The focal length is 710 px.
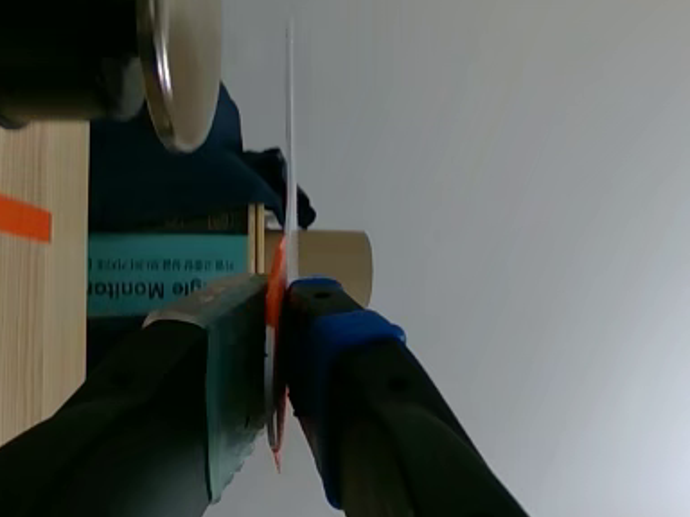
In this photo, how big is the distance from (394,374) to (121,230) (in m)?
0.499

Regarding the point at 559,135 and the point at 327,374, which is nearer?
the point at 327,374

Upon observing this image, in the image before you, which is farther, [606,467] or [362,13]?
[606,467]

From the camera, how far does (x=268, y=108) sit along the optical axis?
38.90 inches

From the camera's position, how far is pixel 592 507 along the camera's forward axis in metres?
1.632

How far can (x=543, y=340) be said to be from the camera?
127.2cm

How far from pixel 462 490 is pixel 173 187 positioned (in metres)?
0.506

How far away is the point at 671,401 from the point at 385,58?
3.017 ft

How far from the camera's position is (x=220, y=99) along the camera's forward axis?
2.067 ft

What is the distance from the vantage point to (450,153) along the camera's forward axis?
3.381 ft

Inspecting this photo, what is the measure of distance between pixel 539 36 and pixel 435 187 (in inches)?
10.26

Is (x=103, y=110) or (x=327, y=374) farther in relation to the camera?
(x=103, y=110)

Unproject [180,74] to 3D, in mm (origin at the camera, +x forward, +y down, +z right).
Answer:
(129, -34, -30)

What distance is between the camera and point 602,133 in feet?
3.310

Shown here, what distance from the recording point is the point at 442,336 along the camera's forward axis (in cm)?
127.3

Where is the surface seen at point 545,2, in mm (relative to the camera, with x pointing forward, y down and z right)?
(896, -324, 253)

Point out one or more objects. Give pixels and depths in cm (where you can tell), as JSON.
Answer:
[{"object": "cap", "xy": [178, 15], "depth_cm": 12.7}, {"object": "disc", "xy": [291, 126]}]

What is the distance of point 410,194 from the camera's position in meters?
1.077
